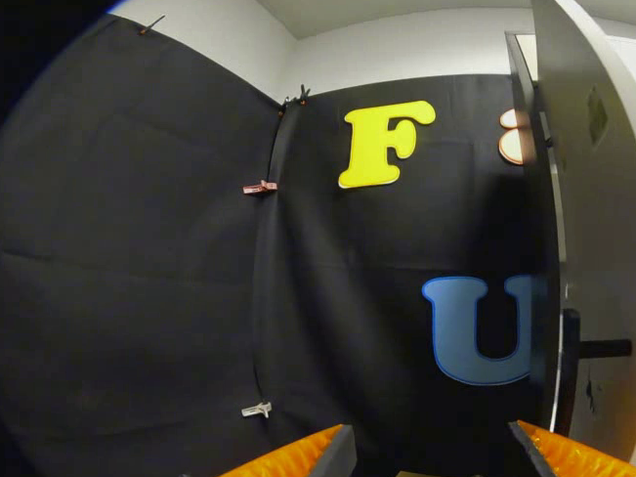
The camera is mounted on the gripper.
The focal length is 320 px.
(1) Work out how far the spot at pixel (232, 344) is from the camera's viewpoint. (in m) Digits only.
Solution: 0.77
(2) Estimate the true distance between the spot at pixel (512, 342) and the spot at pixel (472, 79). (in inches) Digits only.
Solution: 36
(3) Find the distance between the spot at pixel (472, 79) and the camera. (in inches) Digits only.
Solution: 32
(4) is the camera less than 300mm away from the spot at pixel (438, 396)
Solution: No
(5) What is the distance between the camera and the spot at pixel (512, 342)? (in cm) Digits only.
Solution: 60
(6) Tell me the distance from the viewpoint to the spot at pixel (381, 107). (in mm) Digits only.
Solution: 941
